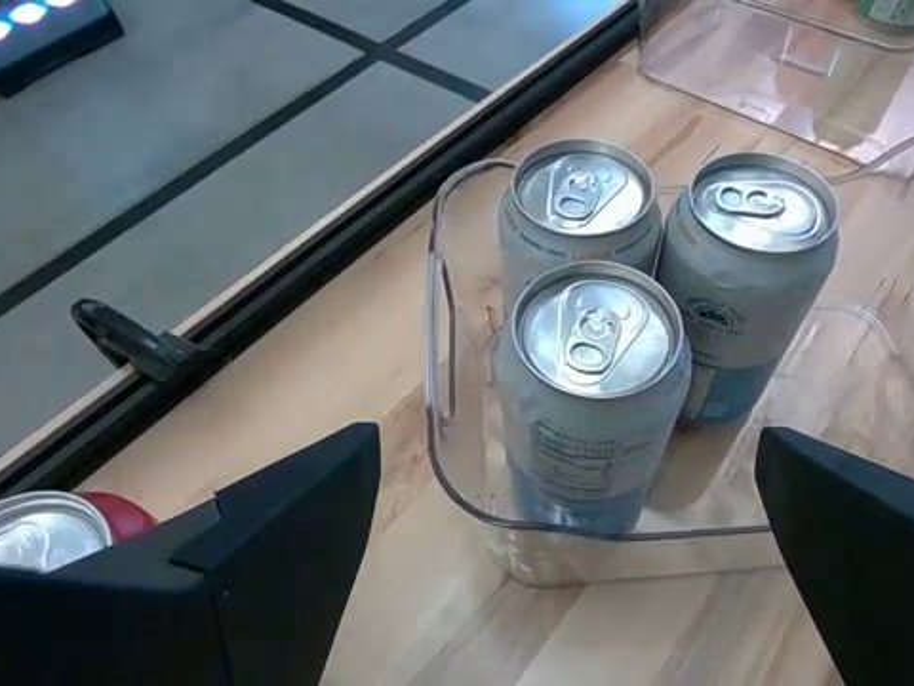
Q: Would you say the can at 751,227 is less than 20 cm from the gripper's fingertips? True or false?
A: True
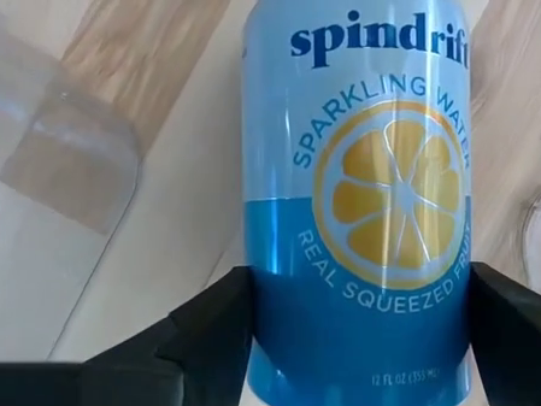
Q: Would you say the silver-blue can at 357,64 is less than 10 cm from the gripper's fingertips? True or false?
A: True
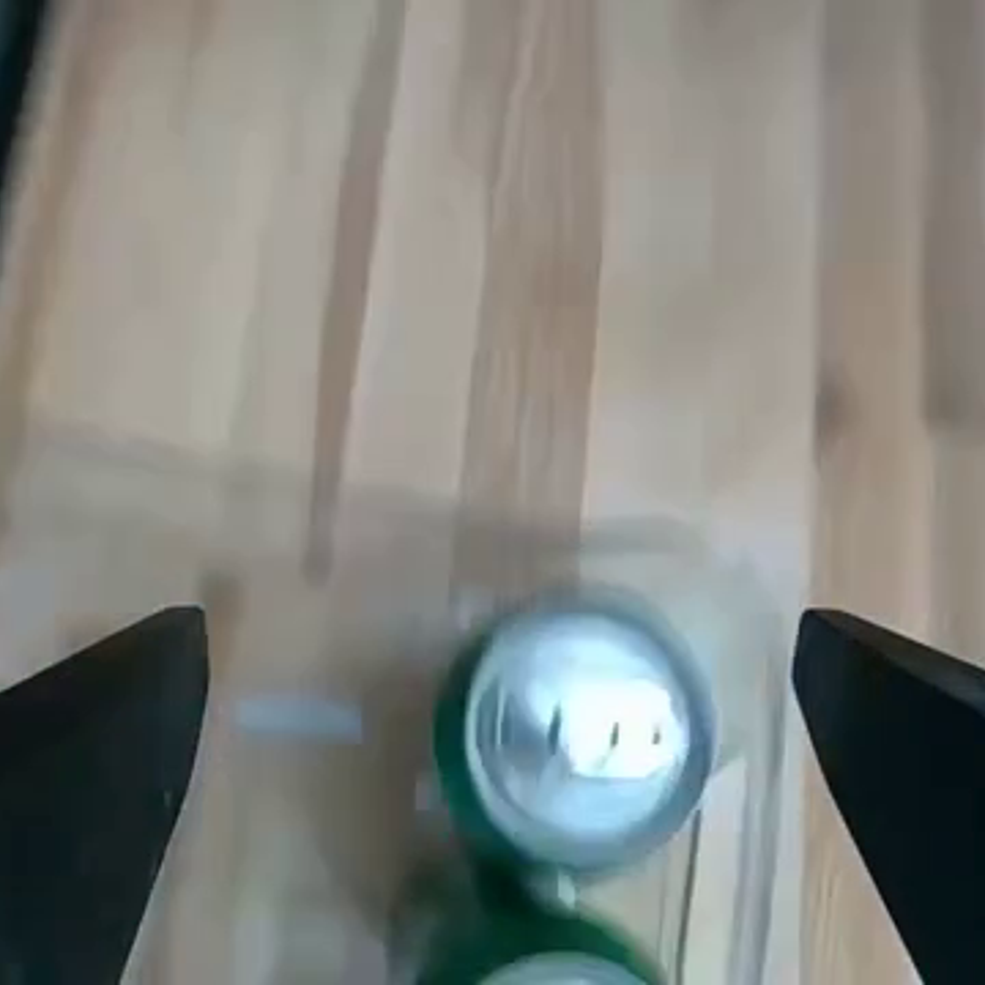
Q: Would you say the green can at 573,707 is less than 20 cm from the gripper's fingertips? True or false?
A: True
